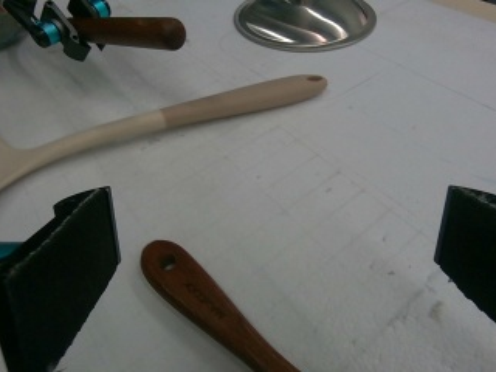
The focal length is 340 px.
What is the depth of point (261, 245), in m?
0.184
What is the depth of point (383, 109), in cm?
25.1
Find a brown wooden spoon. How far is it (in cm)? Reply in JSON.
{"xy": [179, 279], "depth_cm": 16.0}
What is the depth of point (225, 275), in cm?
17.4
